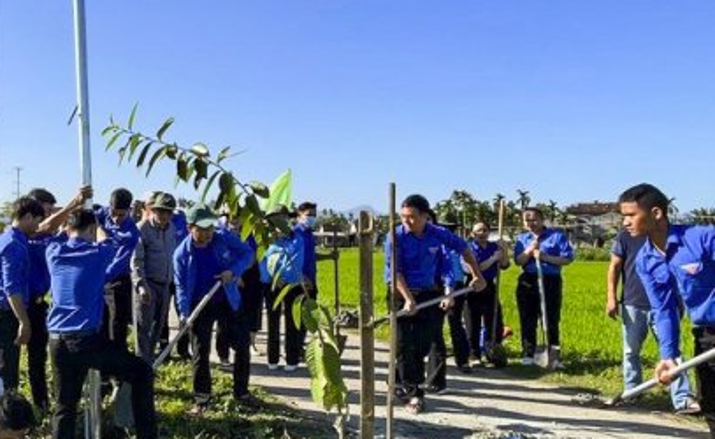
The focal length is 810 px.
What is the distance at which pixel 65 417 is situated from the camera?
4551mm

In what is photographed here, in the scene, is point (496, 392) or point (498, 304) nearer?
point (496, 392)

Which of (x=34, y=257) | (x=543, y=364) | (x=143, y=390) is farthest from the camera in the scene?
(x=543, y=364)

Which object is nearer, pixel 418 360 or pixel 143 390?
pixel 143 390

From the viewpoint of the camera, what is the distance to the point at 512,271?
20918 mm

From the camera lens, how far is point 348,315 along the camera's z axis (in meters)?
3.66

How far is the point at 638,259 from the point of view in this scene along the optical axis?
17.5ft

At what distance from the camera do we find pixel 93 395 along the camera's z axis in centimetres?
486

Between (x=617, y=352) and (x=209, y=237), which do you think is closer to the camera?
(x=209, y=237)

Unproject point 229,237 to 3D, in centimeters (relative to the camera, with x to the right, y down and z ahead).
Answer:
(-116, 17, 719)

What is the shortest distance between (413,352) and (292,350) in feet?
7.37

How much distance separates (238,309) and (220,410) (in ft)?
2.88

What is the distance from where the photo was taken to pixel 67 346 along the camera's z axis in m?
4.57

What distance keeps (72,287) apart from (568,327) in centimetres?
795

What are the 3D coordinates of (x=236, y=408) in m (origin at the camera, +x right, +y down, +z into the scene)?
(-0.93, 1.40, 6.11)

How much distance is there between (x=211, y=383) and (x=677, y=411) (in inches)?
138

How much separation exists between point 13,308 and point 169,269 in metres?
1.93

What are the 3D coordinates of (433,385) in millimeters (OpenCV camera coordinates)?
(552, 1385, 7392)

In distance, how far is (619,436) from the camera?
6.21 meters

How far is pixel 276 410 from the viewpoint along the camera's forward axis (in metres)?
6.25

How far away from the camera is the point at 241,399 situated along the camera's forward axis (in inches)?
252

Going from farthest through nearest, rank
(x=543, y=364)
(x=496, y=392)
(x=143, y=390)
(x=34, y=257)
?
(x=543, y=364) → (x=496, y=392) → (x=34, y=257) → (x=143, y=390)

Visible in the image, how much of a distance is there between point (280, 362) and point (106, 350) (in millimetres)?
4471
